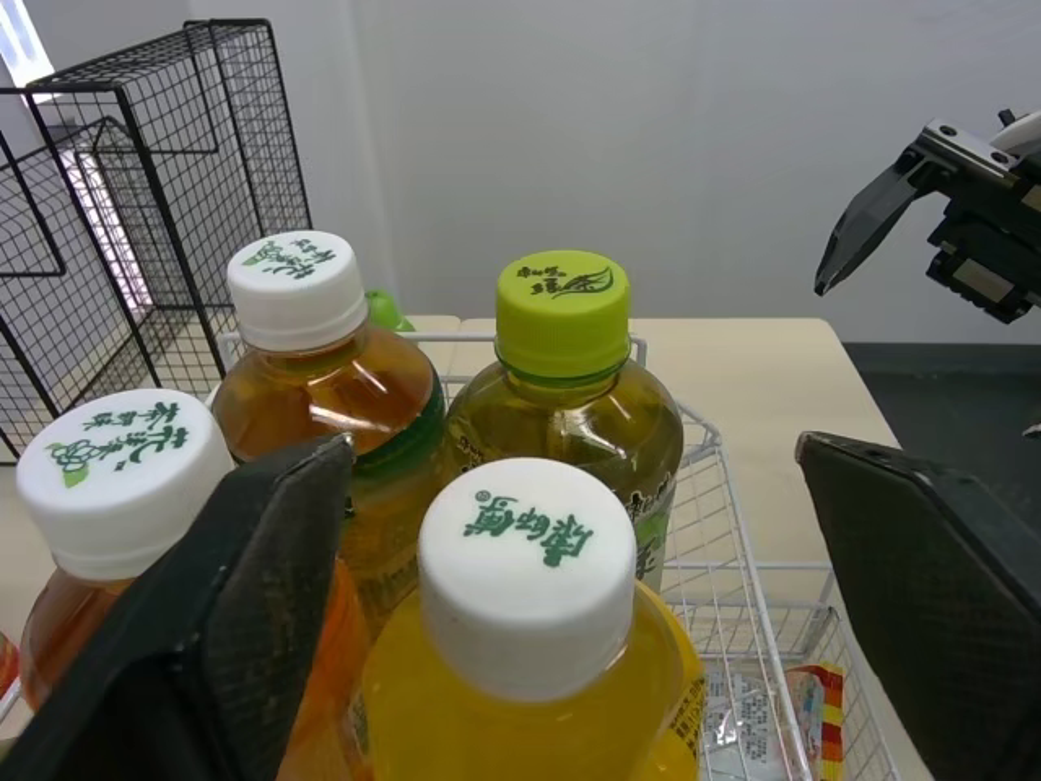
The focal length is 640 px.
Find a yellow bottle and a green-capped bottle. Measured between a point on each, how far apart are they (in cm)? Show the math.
Yellow bottle: at (529, 666), depth: about 7.9 cm
Green-capped bottle: at (565, 397), depth: about 14.6 cm
Offset in the image plane: about 3.3 cm
Depth offset = 14.6 - 7.9 = 6.7 cm
Distance = sqrt(offset in the image plane^2 + depth offset^2) = sqrt(3.3^2 + 6.7^2) = 7.5 cm
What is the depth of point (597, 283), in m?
0.14
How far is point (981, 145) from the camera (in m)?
0.22
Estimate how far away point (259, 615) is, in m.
0.07
